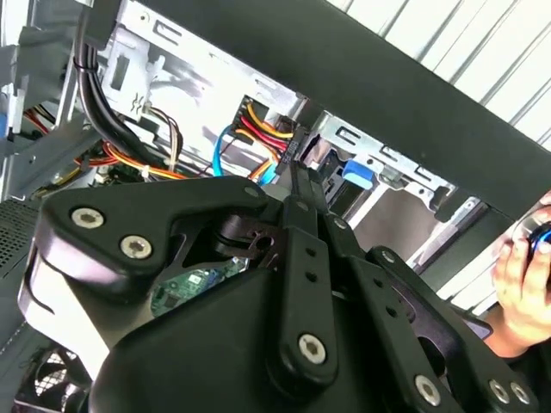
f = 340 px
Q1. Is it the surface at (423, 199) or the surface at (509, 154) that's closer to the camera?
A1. the surface at (509, 154)

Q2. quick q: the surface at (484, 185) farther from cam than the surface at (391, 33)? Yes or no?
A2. no

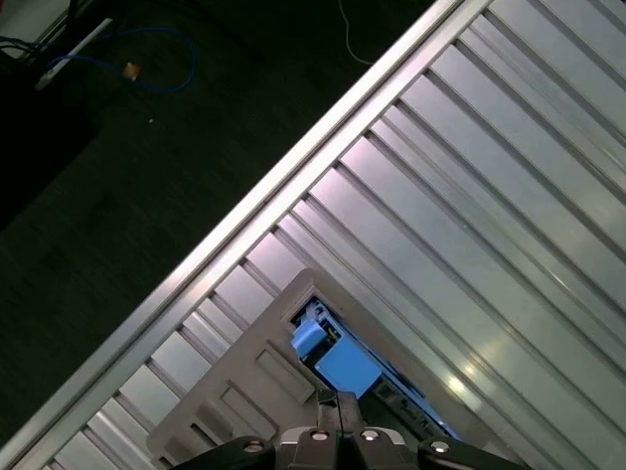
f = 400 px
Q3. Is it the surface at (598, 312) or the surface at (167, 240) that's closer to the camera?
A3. the surface at (598, 312)

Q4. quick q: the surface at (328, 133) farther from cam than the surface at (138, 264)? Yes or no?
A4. no

